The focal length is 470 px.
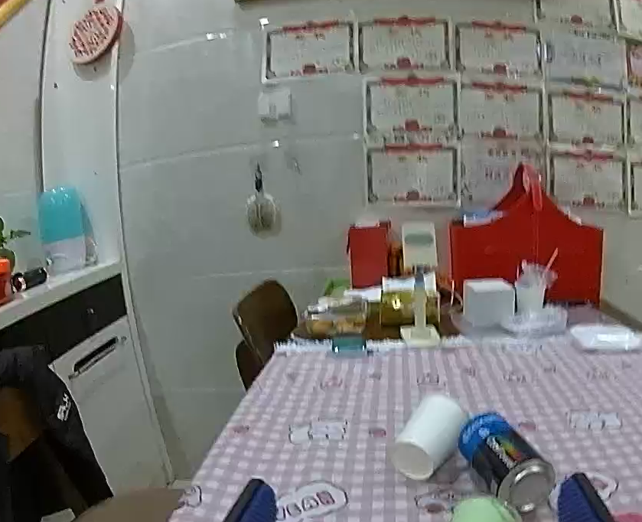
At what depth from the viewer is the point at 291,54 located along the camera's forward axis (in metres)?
1.377

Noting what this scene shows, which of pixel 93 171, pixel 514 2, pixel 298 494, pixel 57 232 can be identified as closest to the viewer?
pixel 298 494

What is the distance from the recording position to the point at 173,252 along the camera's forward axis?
5.016 feet

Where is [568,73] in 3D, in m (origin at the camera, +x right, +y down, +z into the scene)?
(0.715, -0.624, 1.242)

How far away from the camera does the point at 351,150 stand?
139.2cm

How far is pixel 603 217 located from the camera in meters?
1.288

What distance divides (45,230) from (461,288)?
132.6 centimetres

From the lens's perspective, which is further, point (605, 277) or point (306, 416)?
point (605, 277)

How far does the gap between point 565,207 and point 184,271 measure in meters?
1.231

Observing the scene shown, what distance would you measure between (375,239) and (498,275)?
1.119ft

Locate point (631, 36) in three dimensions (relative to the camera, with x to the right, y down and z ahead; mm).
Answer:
(935, -806, 1177)

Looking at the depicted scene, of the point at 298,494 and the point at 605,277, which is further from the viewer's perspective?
the point at 605,277

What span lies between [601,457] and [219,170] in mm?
1311

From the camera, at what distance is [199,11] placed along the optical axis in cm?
139.6

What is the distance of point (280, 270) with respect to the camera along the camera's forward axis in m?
1.482

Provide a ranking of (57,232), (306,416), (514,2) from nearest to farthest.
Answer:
(306,416), (514,2), (57,232)

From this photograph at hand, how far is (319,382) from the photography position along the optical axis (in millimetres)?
760

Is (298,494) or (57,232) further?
(57,232)

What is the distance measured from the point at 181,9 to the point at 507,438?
1.594m

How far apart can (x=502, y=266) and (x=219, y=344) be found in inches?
36.96

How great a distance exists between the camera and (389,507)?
1.405 feet

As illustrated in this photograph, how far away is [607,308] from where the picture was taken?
1.074 meters

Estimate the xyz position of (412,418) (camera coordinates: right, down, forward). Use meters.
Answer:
(0.102, 0.176, 0.502)
